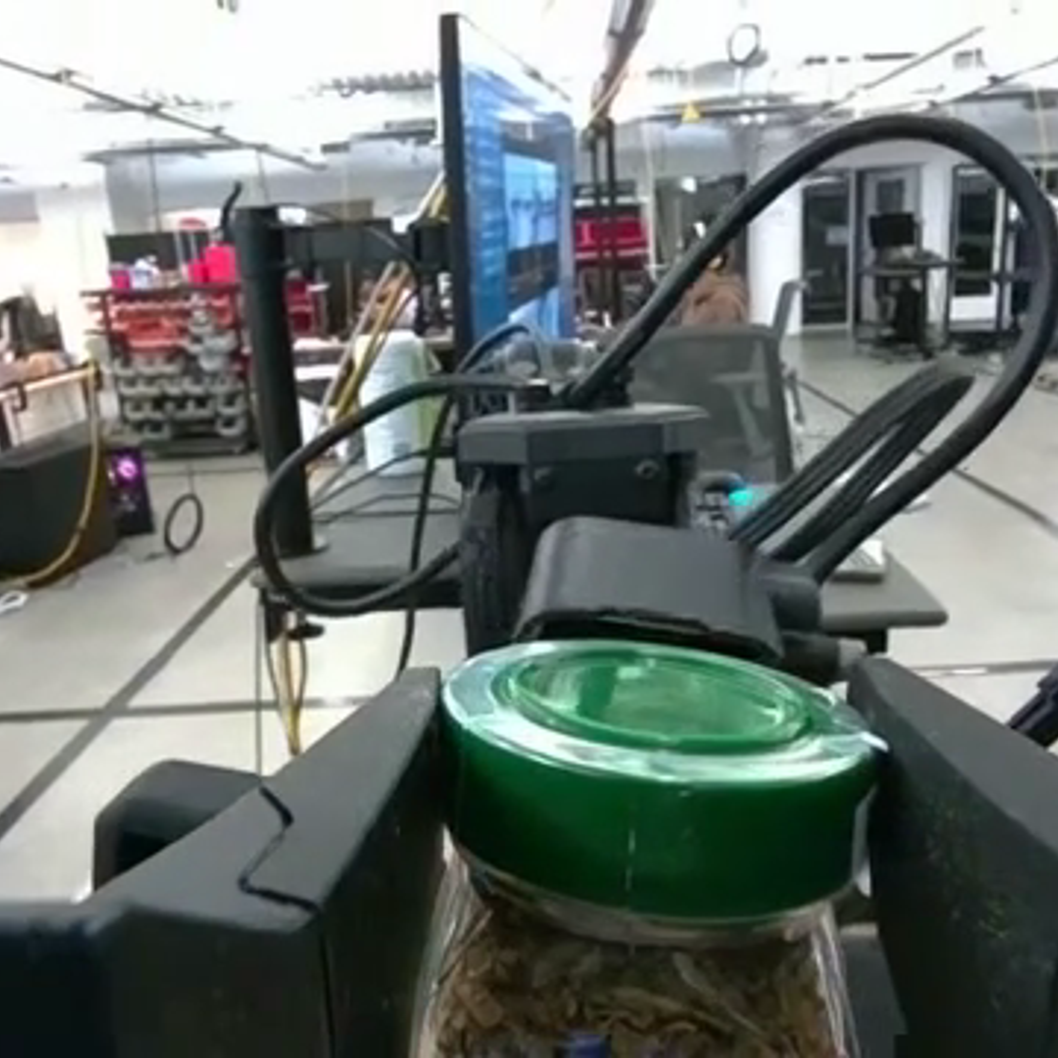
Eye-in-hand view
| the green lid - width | 0.038 m |
